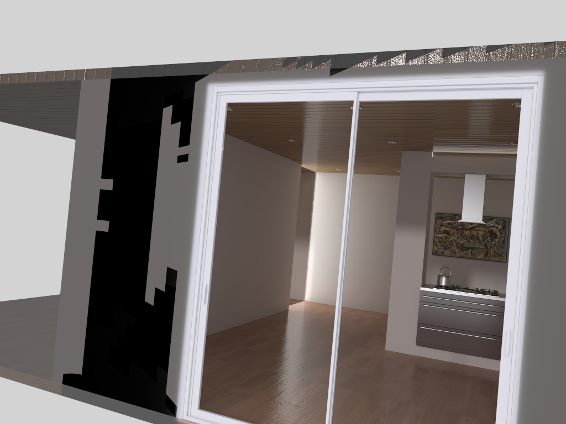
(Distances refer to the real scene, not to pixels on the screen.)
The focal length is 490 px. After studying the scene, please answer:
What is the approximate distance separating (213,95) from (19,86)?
7.66 ft

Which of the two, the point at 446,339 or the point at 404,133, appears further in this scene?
the point at 446,339

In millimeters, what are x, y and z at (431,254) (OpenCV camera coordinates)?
(2802, 809, 9254)

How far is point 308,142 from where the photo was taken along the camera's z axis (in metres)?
6.67

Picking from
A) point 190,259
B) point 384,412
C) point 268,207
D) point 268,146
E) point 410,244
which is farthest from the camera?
point 268,207

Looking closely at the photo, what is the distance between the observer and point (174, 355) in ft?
12.6

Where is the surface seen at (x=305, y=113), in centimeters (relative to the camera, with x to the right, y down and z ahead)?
(23, -99, 493)

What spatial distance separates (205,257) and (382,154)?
4.09m

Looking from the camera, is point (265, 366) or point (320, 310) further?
point (320, 310)

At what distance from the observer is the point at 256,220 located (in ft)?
24.8

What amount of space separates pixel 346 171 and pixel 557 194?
268 inches

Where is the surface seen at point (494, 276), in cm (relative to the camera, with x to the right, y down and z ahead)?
(380, 117, 880)

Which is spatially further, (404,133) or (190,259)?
(404,133)

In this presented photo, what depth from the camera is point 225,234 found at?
6756mm

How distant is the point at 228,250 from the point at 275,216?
5.16ft

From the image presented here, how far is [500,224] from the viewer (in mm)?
8795

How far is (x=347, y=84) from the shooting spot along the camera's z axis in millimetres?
3408

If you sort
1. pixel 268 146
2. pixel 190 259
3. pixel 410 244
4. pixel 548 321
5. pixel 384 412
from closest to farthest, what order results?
pixel 548 321
pixel 190 259
pixel 384 412
pixel 410 244
pixel 268 146

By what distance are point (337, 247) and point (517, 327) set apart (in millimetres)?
7085

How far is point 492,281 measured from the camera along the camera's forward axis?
8.81 m

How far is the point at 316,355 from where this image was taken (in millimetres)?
6015

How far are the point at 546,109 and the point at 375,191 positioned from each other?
6857 millimetres

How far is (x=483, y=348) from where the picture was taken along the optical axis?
6.05 meters
